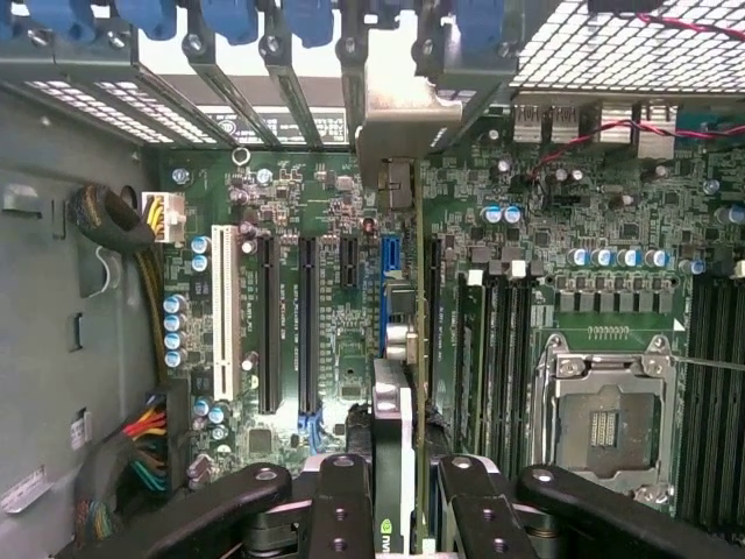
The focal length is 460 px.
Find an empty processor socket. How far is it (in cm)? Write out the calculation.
Pixel: (604, 419)
Endpoints: (534, 412), (673, 414)
Size in the image = √((673 - 534)² + (414 - 412)²) = 139 px
Physical size ≈ 7.6 cm
Distance = focal length · physical size / size in the image = 460 · 7.6 / 139 = 25.2 cm
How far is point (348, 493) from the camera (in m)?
0.091
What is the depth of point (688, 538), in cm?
7.8
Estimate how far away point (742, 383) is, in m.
0.243
